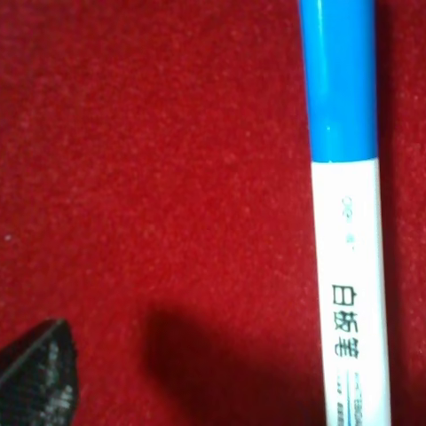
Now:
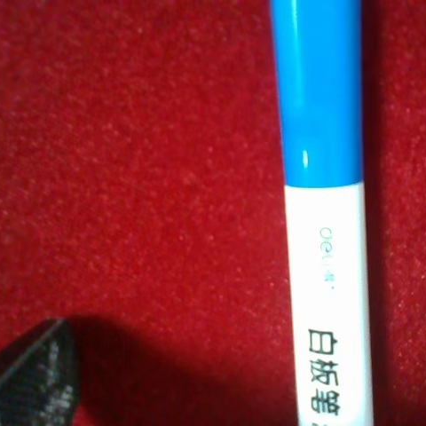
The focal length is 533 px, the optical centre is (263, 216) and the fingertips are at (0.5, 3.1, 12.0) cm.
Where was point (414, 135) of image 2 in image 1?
[421, 119]
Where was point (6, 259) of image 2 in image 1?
[74, 229]
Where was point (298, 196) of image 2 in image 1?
[323, 170]
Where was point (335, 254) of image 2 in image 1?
[355, 218]
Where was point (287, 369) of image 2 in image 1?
[313, 323]
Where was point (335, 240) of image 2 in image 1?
[354, 207]
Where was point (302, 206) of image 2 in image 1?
[326, 178]
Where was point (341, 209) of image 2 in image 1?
[359, 180]
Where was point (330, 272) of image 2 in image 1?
[351, 234]
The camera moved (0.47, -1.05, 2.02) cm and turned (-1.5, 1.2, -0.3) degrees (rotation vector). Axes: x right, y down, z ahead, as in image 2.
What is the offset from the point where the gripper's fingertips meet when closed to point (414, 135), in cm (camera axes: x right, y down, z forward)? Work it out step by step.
Same point in image 1: (421, 119)
Lens distortion: small
With the camera's turn undone = (421, 119) rotated by (1.5, -1.2, 0.3) degrees = (410, 106)
Shift in y = 106 - 135 = -29 px
Pixels from centre = 106 - 216 = -110 px
Depth = (focal length * move down - pixels from centre * move ahead) / shift = (533 * (-1.05) - (-110) * 2.02) / (-29) = (-559.65 - (-222.2)) / (-29) = -337.45 / (-29) = 11.6 cm
Right of the camera = (x - centre x) * depth / focal length = (414 - 263) * 11.6 / 533 = 3.3 cm
Down from the camera = (y - centre y) * depth / focal length = (135 - 216) * 11.6 / 533 = -1.8 cm
Offset = (right, down, depth) - fingertips = (3.3, -1.8, 11.6) - (0.5, 3.1, 12.0) = (2.8, -4.9, -0.4) cm
Would closing now pinch that exact spot? no
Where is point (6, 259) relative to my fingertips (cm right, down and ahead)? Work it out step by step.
Same point in image 1: (74, 229)
Lens distortion: small
With the camera's turn undone = (74, 229) rotated by (1.5, -1.2, 0.3) degrees = (61, 214)
Shift in x = 61 - 6 = 55 px
Pixels from centre = 61 - 263 = -202 px
Depth = (focal length * move right - pixels from centre * move ahead) / shift = (533 * 0.47 - (-202) * 2.02) / 55 = (250.51 - (-408.04)) / 55 = 658.55 / 55 = 12.0 cm
Right of the camera = (x - centre x) * depth / focal length = (6 - 263) * 12.0 / 533 = -5.8 cm
Down from the camera = (y - centre y) * depth / focal length = (259 - 216) * 12.0 / 533 = 1.0 cm
Offset = (right, down, depth) - fingertips = (-5.8, 1.0, 12.0) - (0.5, 3.1, 12.0) = (-6.3, -2.1, 0.0) cm
Would closing now pinch that exact spot? no
